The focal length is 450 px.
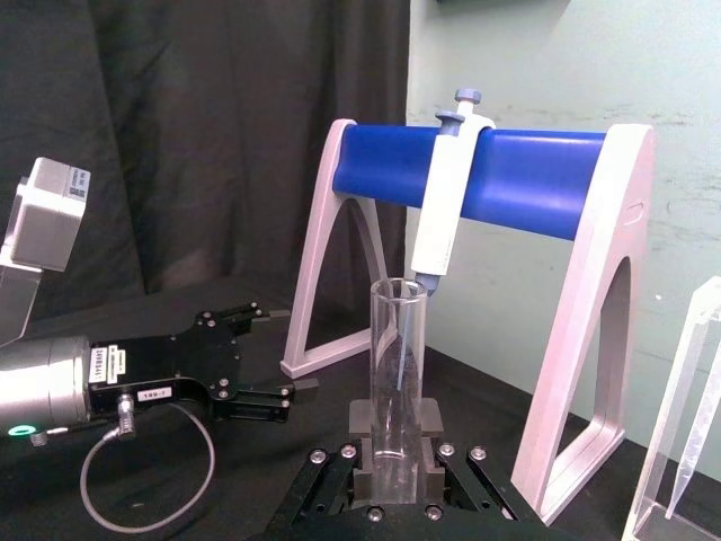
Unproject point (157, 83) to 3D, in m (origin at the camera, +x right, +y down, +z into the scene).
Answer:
(-0.291, -0.270, 0.633)

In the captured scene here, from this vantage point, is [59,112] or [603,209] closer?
[603,209]

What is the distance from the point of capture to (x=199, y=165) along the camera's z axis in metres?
0.707

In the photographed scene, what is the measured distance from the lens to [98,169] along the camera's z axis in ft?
2.014

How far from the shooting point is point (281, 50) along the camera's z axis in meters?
0.712

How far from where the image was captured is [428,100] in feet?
2.690

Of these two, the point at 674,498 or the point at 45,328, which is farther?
the point at 45,328

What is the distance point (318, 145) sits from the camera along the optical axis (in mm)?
789

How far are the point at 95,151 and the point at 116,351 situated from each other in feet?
1.375

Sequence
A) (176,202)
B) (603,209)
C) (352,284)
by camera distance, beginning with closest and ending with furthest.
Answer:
1. (603,209)
2. (176,202)
3. (352,284)

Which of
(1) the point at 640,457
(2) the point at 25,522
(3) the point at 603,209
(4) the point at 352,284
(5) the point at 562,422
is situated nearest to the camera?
(3) the point at 603,209

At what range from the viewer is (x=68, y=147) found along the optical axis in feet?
1.910

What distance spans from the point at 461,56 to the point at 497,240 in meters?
0.322

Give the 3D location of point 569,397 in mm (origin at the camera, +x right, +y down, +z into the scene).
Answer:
(134, 81, 282)

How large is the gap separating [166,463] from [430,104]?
714 mm

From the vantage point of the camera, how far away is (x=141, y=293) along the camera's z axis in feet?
2.312

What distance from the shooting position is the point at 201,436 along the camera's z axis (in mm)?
406

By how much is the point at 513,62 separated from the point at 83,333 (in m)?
0.746

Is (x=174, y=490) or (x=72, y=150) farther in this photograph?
(x=72, y=150)

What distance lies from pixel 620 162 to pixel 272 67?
1.984 ft

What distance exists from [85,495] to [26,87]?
1.674 feet

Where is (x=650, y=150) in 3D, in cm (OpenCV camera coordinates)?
(17.5, -7.3, 26.4)

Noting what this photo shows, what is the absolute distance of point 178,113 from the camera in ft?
2.177
